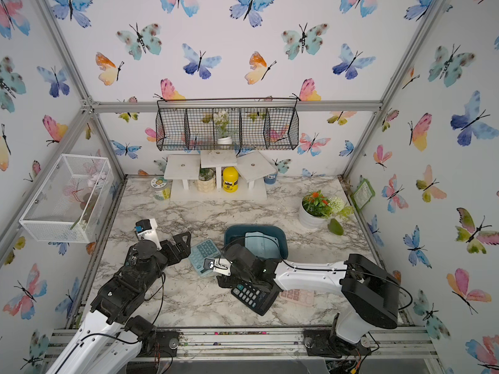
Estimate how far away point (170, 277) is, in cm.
89.6
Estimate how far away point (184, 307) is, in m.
0.828
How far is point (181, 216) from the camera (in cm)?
107.7
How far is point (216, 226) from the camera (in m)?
1.041
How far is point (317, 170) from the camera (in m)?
1.229
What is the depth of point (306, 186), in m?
1.196
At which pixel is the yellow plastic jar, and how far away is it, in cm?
(230, 174), 107.7 cm
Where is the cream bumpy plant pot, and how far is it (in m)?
(206, 179), 1.130 m
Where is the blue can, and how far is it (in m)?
(270, 179), 1.174 m
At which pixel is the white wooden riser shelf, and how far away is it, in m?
(226, 176), 1.087 m
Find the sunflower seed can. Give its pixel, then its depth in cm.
(162, 187), 108.0 cm
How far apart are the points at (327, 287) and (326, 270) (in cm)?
3.4
